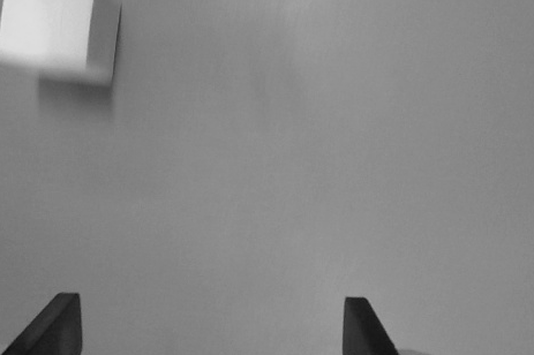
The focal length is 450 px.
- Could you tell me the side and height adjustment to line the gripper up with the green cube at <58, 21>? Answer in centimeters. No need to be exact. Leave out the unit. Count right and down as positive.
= -11, -13
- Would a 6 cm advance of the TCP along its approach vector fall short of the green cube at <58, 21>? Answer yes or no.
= Yes
